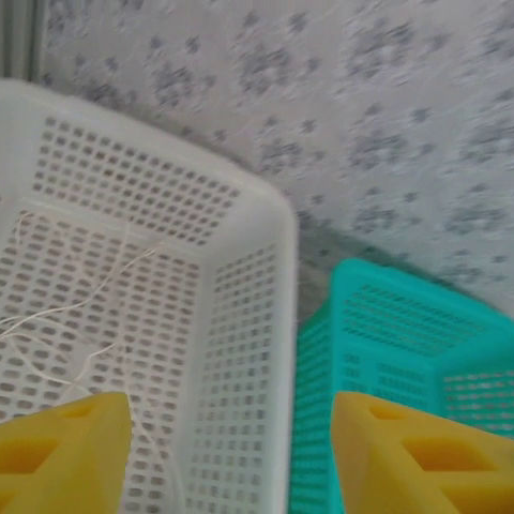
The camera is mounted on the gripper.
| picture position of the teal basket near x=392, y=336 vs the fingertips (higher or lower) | higher |
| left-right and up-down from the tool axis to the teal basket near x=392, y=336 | 0.180m right, 0.206m down |
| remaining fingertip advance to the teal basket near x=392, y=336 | 0.313m |
